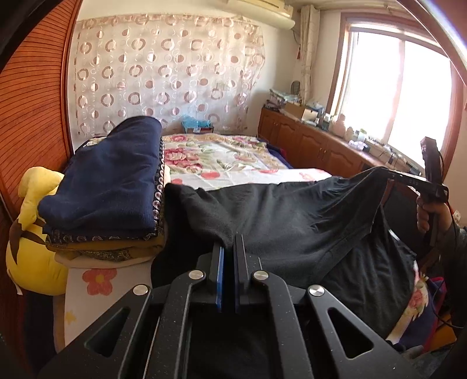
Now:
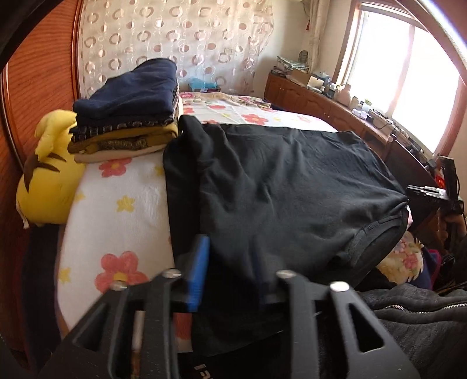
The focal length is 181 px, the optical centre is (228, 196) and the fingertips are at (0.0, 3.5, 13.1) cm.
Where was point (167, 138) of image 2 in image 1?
[153, 251]
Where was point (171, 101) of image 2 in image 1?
[151, 201]
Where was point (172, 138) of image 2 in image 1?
[159, 251]
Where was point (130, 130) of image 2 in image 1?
[108, 243]
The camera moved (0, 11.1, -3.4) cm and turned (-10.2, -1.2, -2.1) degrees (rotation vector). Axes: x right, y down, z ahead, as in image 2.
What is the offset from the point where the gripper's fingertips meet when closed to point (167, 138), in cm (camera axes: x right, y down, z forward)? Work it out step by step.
In image 1: (153, 251)
Lens distortion: too large to triangulate
Depth by eye ~ 24.1 cm
Right of the camera ~ -8.9 cm
Down from the camera ~ -8.3 cm
From the fingertips = (right, down, depth) - fingertips = (-8.9, -8.3, 24.1) - (0.0, 3.5, 13.1) = (-8.9, -11.8, 11.0) cm
Between the fingers? no
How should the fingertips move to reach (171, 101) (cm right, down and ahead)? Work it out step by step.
In image 1: (151, 201)
Lens distortion: too large to triangulate
Depth by eye ~ 22.0 cm
Right of the camera ~ -8.1 cm
Down from the camera ~ -13.2 cm
From the fingertips = (right, down, depth) - fingertips = (-8.1, -13.2, 22.0) - (0.0, 3.5, 13.1) = (-8.1, -16.7, 8.9) cm
Between the fingers? no
